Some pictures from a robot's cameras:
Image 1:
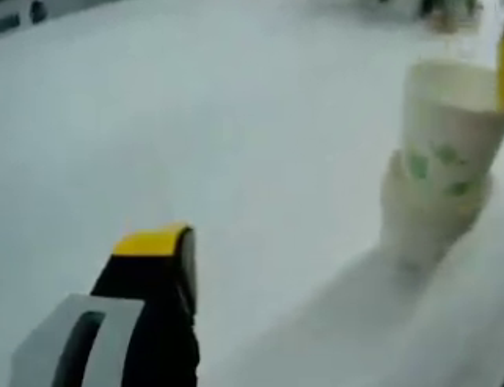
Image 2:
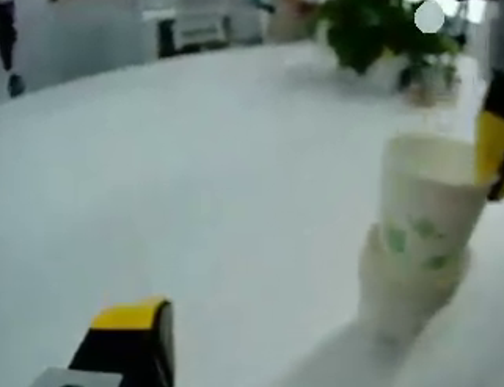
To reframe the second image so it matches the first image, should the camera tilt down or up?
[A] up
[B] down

B

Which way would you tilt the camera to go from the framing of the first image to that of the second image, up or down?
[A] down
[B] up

B

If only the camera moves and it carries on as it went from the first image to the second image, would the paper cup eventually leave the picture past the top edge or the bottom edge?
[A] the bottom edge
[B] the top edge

A

